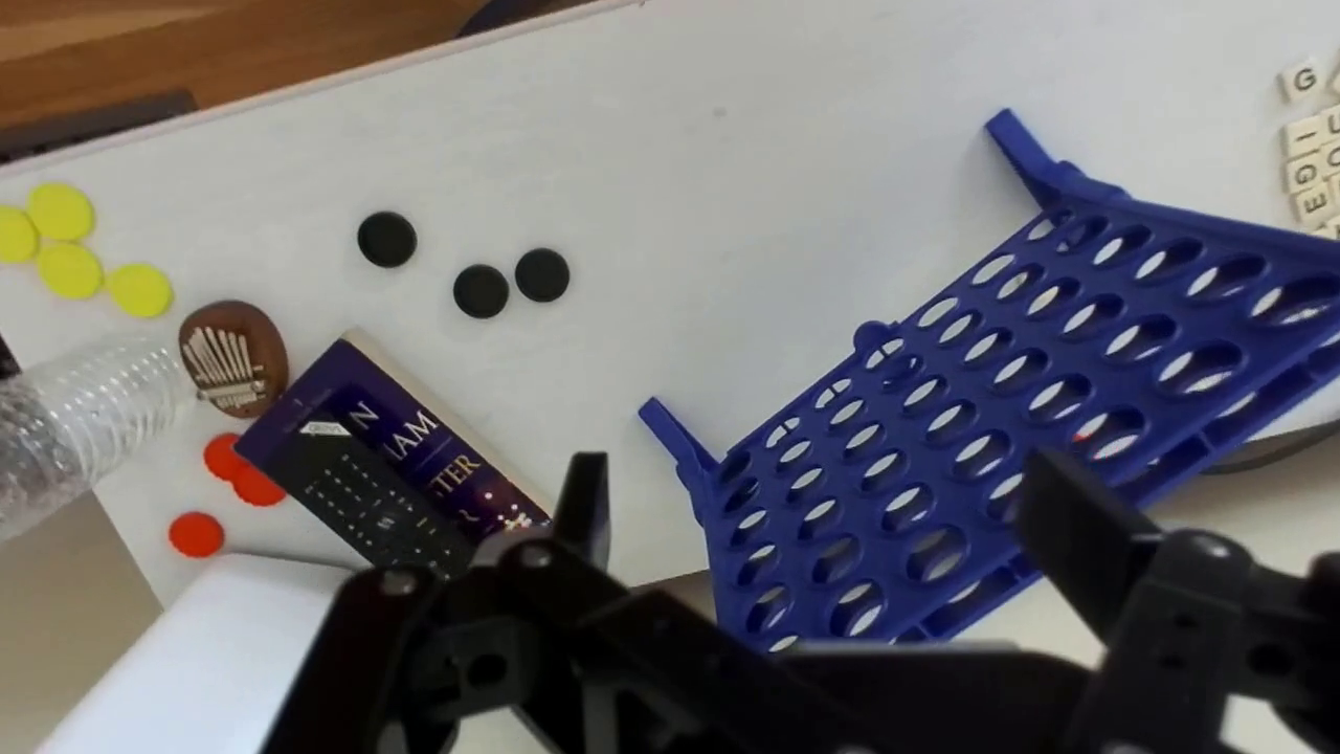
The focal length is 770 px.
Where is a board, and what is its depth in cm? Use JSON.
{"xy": [1006, 408], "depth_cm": 30.2}
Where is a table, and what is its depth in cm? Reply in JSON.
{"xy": [732, 231], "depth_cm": 45.3}
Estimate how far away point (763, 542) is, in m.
0.354
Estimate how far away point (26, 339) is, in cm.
45.4
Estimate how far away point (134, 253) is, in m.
0.441
